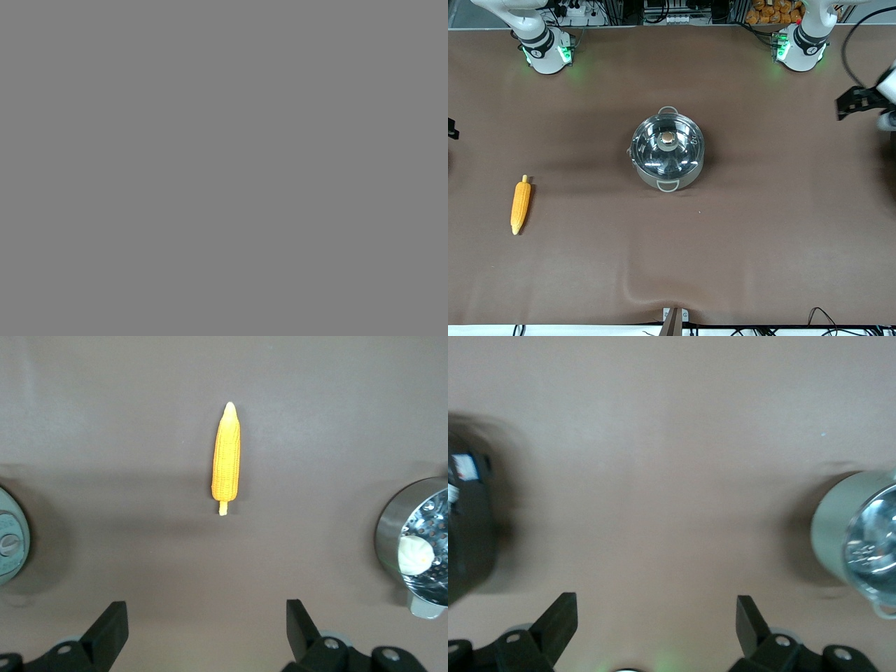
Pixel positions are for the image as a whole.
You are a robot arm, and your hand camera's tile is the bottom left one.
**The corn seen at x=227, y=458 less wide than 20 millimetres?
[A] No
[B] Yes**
A

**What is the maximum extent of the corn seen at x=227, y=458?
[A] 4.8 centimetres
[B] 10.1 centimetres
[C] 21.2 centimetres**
C

